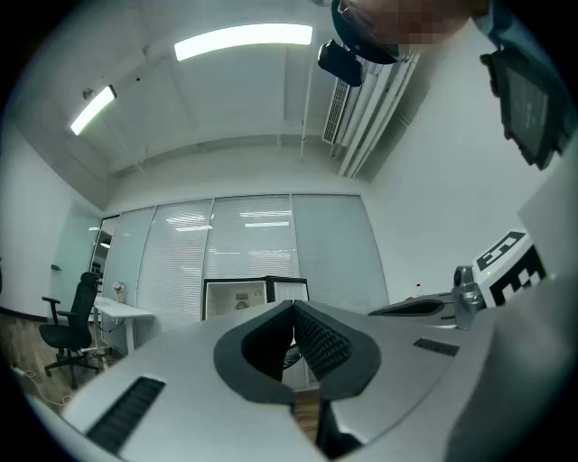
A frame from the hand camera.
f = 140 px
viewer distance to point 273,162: 207 centimeters
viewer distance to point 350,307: 135 centimeters
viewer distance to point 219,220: 165 centimeters
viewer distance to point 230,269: 143 centimeters
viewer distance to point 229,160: 207 centimeters
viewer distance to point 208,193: 179 centimeters
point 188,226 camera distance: 159 centimeters
